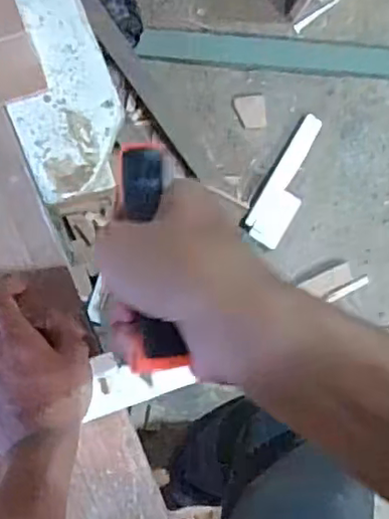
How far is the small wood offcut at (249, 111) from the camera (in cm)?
129.1
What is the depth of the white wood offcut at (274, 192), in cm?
126.9
